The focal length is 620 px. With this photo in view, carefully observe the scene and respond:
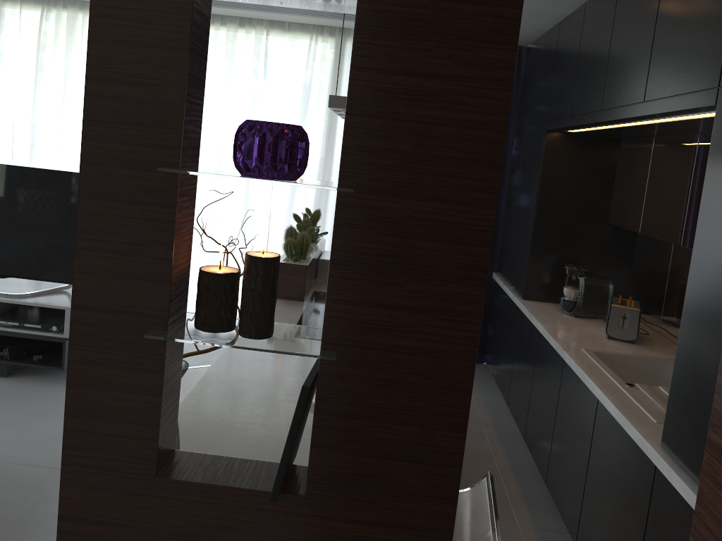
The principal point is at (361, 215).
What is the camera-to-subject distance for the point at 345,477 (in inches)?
44.2

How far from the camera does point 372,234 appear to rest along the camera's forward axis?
108 centimetres

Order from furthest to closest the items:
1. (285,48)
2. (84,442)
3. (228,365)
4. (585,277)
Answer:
(285,48) → (585,277) → (228,365) → (84,442)

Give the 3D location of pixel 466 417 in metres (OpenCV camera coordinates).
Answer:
(0.19, 0.36, 1.10)

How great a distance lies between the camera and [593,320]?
371cm

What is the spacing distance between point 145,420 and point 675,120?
2.27 meters

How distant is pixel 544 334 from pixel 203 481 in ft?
8.44

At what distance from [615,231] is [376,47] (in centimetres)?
339

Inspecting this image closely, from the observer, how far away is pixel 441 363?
1.09 m

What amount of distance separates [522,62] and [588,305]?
83.1 inches

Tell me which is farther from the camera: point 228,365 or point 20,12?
point 20,12

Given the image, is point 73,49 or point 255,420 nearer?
point 255,420

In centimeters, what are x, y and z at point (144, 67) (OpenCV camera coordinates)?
(-37, -25, 106)

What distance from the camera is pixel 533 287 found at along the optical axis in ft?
13.3

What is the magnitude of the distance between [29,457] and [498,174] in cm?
289

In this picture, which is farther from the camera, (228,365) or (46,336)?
(46,336)

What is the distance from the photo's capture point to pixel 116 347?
1.11 metres

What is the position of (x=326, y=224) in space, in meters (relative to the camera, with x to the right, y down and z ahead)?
(-0.28, 0.08, 5.14)

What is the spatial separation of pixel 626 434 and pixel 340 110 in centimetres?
194

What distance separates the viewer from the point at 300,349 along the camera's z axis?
3.58 feet

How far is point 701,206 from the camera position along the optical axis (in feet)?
6.36

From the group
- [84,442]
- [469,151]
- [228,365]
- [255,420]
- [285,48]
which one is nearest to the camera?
[469,151]

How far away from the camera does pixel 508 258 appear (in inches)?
182
